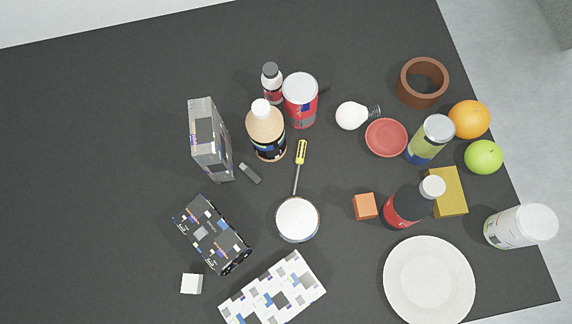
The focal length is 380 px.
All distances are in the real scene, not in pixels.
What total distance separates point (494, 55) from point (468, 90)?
88.7 centimetres

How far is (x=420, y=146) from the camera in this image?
0.67 meters

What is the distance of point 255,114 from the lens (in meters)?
0.60

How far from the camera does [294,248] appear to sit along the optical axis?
715 millimetres

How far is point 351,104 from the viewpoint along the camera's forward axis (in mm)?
741

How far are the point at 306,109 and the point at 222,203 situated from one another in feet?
0.81

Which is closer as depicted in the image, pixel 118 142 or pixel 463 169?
pixel 463 169

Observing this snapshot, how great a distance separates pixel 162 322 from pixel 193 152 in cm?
32.9

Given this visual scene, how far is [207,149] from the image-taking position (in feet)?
1.94

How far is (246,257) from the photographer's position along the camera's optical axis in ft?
2.33

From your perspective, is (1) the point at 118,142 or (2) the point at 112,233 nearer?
(2) the point at 112,233

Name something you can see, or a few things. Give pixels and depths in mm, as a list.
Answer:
- box (212, 235): 650 mm
- block (191, 283): 672 mm
- bulb (355, 115): 734 mm
- screwdriver (299, 160): 750 mm

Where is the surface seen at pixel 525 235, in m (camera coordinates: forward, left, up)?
(0.587, -0.373, -0.115)

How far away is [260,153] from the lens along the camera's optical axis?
0.73 m

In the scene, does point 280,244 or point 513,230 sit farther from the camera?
point 280,244

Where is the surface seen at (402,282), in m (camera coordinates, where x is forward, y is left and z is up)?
(0.683, -0.211, -0.218)

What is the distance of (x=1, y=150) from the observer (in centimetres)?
80.6

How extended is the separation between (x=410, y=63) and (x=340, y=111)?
0.18m
